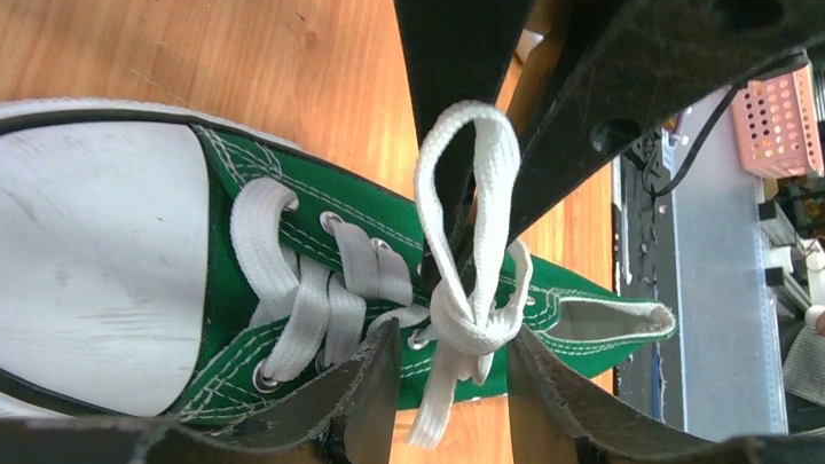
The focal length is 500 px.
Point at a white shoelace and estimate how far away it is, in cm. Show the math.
Position in the image: (296, 285)
Edge pixels: (257, 305), (530, 261)
Span in the image = sqrt((530 - 257)^2 + (305 - 261)^2) = 277 px
Real span ≈ 7.2 cm
Distance from the camera = focal length * real span / span in the image = 500 * 7.2 / 277 = 13.0 cm
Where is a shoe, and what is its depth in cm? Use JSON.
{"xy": [164, 232], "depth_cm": 10.9}
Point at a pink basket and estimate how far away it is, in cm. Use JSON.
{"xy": [775, 117], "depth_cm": 72.0}
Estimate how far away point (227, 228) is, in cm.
12.1
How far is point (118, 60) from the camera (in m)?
0.145
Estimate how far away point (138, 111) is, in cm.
11.8
